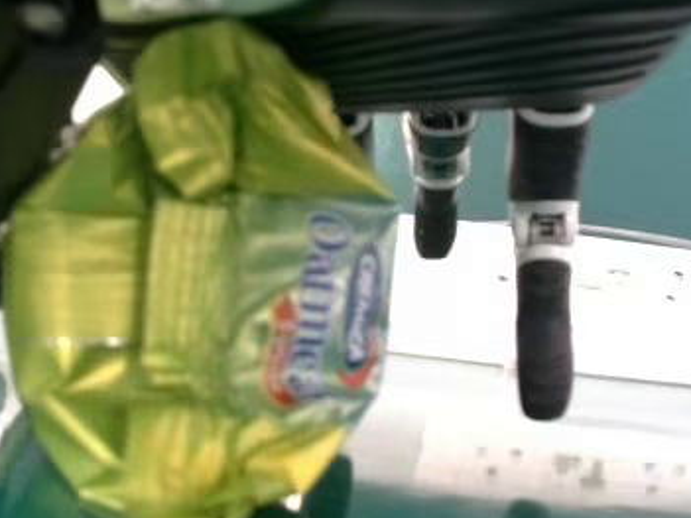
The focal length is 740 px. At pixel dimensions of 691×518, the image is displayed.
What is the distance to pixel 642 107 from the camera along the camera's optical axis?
0.562 m

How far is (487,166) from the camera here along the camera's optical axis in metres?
0.567

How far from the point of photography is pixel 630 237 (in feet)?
1.704

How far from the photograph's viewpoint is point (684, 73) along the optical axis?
22.12 inches

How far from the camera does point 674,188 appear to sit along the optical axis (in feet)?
1.817

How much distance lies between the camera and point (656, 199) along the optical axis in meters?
0.554

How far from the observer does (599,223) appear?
0.555 meters

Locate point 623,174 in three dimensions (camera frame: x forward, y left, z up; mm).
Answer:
(559, -218, 69)

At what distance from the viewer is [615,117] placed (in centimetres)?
56.3
